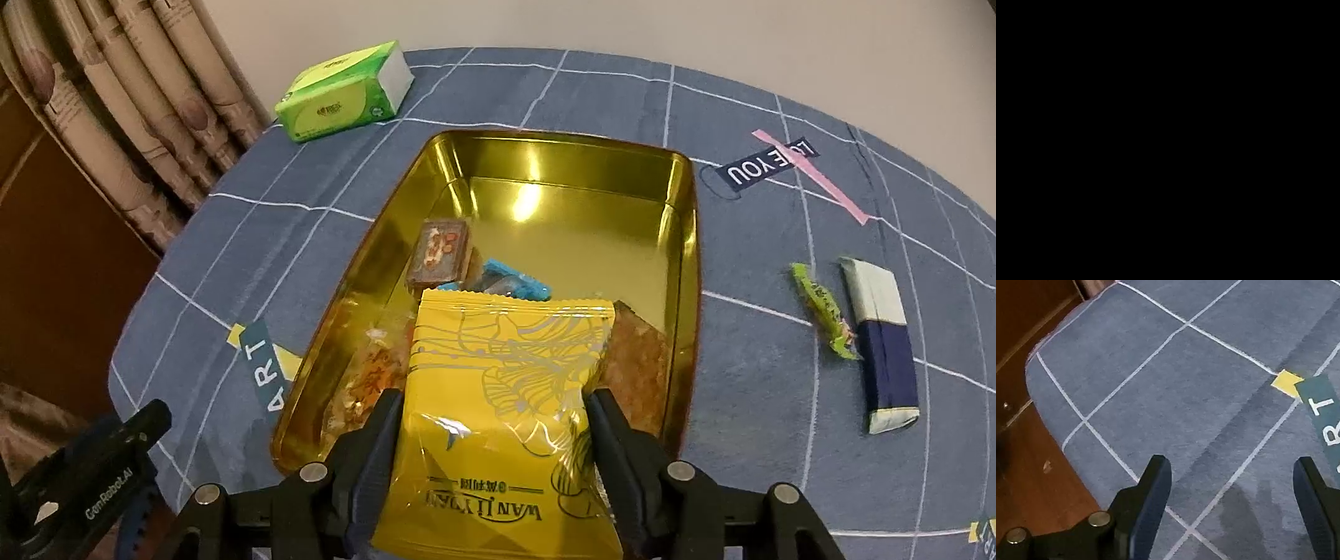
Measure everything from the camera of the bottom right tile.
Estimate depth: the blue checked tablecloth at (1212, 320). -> About 25.2 centimeters
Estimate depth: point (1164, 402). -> About 22.9 centimeters
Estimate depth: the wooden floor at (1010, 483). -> About 89.8 centimeters
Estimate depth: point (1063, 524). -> About 78.7 centimeters
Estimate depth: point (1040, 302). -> About 76.4 centimeters
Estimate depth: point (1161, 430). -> About 22.0 centimeters
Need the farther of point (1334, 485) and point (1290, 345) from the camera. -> Point (1290, 345)
